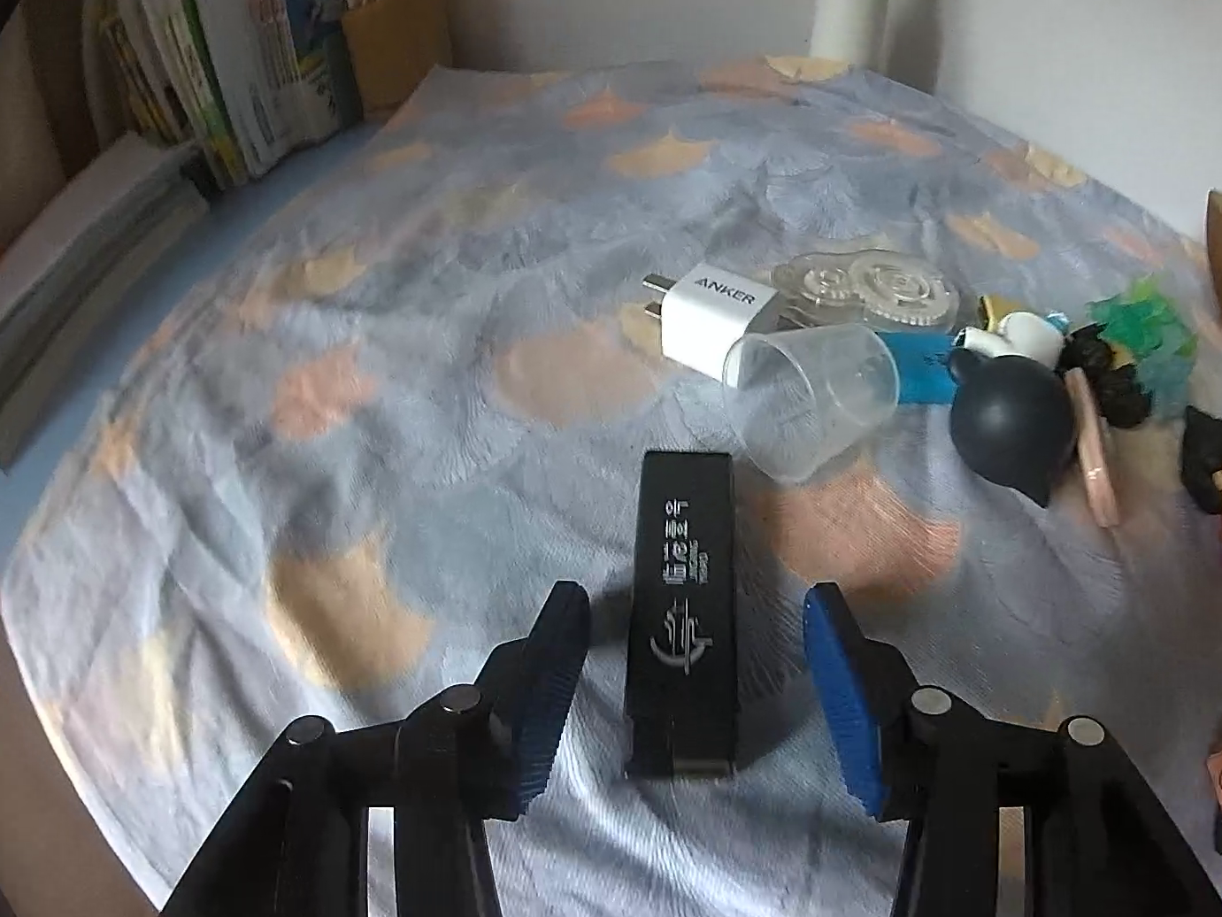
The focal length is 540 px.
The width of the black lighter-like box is 0.023 m.
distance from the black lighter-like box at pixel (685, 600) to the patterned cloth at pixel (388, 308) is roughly 0.171 m
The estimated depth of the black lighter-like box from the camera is 0.117 m.
